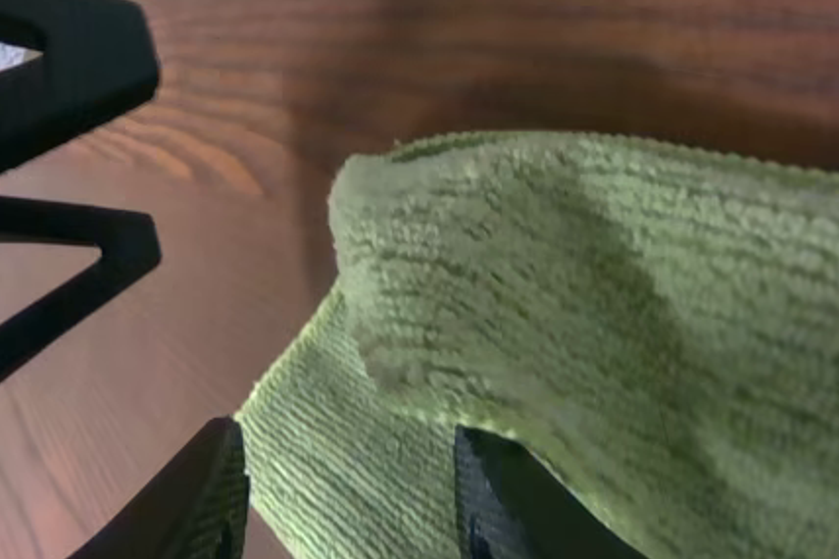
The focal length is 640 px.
| planar fingertip move to the lime-green cloth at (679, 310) | right by 5.3 cm; up by 1.9 cm |
